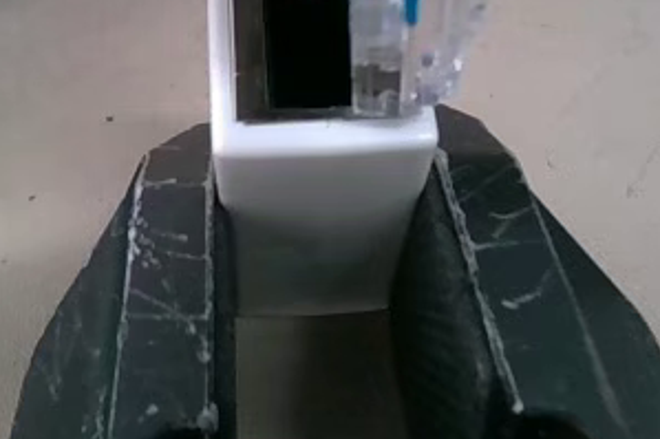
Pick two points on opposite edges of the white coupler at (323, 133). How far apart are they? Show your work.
Real span: about 1.8 cm
Opposite edges: (212, 140), (435, 127)
Span in the image = sqrt((435 - 212)^2 + (140 - 127)^2) = 223 px
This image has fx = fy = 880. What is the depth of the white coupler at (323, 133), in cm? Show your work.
Depth = focal length * real span / span in the image = 880 * 1.8 / 223 = 7.1 cm
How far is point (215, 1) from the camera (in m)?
0.08
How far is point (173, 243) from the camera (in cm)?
7.0
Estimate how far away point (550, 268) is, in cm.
6.6
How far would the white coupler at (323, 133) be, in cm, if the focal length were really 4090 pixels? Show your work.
Depth = focal length * real span / span in the image = 4090 * 1.8 / 223 = 33.0 cm
